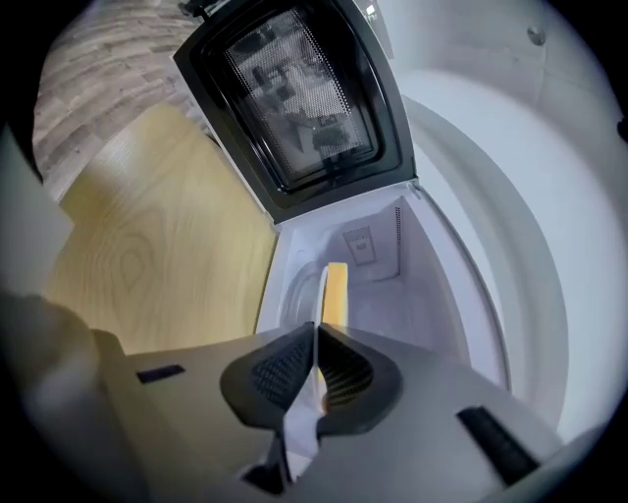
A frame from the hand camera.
[request] Can you see whether the spot at pixel (300, 350) or the spot at pixel (297, 173) is farther from the camera?
[reply] spot at pixel (297, 173)
[request] Can you tell how far the spot at pixel (247, 309) is from the camera? In m, please. Leave out the unit.
[reply] 0.181
[request] Report the depth value at the spot at pixel (355, 270). In m, please. Leave out the unit.
[reply] 0.396
